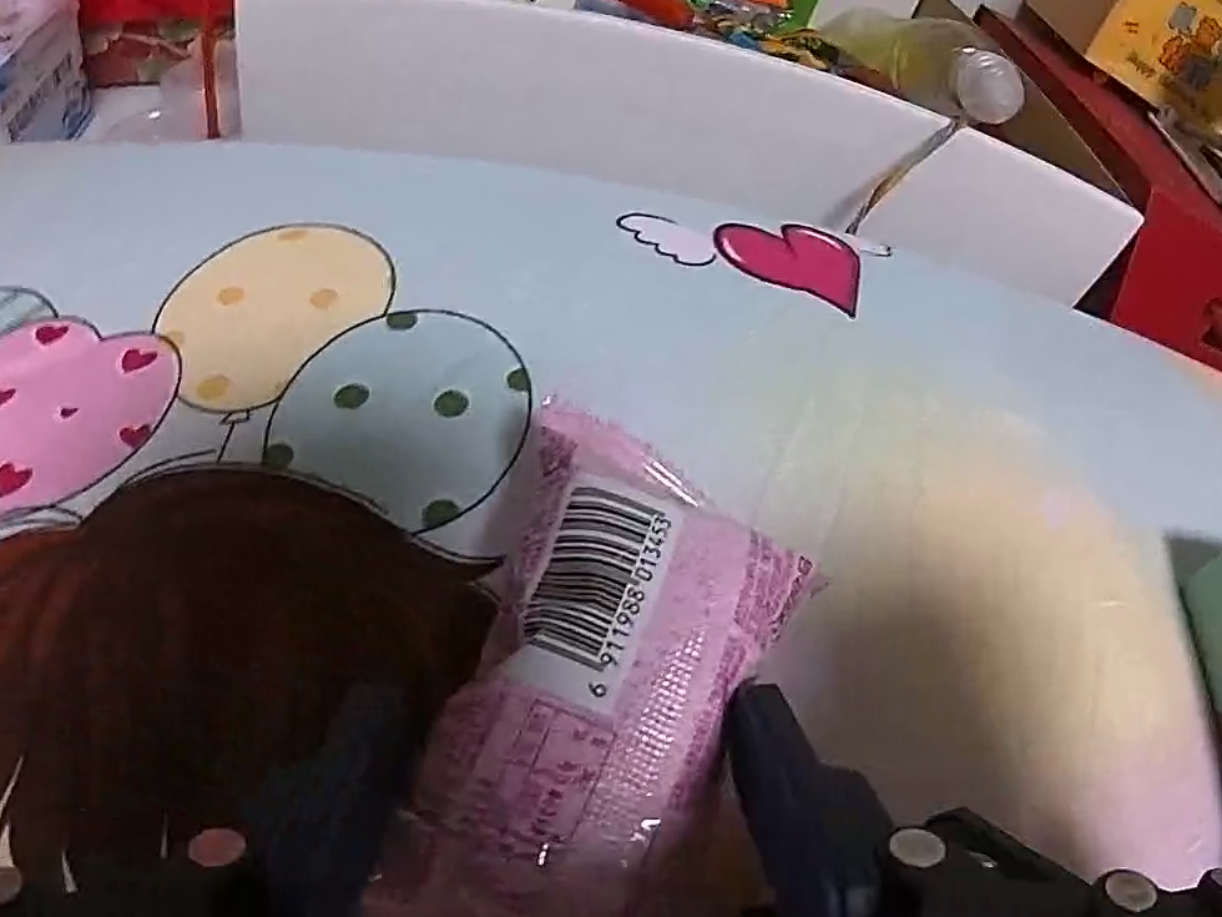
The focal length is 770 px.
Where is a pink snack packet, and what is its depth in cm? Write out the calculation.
Position in the image: (625, 649)
Opposite edges: (468, 685), (719, 775)
Size in the image = sqrt((719 - 468)**2 + (775 - 685)**2) = 267 px
Physical size ~ 4.0 cm
Depth = focal length * physical size / size in the image = 770 * 4.0 / 267 = 11.5 cm
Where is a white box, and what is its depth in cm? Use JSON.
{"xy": [562, 63], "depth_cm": 23.6}
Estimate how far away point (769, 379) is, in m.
0.197
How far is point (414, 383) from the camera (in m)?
0.172
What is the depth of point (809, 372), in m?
0.203
